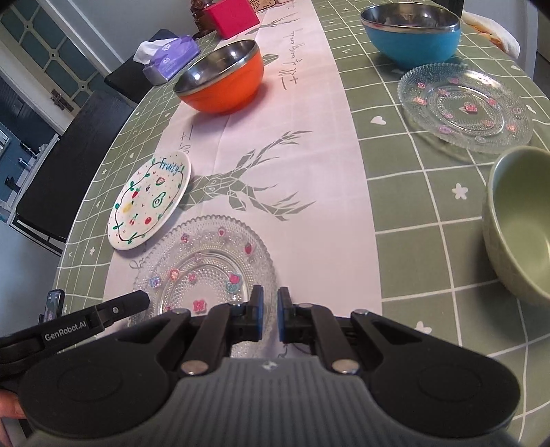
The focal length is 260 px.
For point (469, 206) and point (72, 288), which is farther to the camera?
point (72, 288)

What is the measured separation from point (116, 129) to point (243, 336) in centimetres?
67.0

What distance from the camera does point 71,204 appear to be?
0.415m

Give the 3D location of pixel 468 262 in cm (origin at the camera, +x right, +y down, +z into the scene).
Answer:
(12.8, 2.1, 13.0)

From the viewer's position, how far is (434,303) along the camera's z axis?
13.0 cm

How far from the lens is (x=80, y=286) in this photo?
294 millimetres

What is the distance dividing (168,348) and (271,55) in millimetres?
476

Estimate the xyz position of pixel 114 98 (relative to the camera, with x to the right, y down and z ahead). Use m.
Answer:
(-0.431, -0.363, 0.543)

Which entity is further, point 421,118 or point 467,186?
point 421,118

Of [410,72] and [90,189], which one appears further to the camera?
[90,189]

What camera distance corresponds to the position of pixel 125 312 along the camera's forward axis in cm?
17.3

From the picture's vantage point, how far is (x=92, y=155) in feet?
1.569

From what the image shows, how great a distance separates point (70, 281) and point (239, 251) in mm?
332

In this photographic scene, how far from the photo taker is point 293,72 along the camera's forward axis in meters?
0.321

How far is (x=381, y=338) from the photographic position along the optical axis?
0.067m

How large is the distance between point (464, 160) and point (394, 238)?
0.098 m

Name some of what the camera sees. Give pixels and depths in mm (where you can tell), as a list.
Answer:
- orange bowl (223,86): 264 mm
- green bowl (522,224)
- purple tissue pack (168,57): 544 mm
- clear glass plate (206,261)
- blue bowl (412,41): 184 mm
- pink box (230,17): 534 mm

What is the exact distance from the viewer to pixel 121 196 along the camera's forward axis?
0.326m
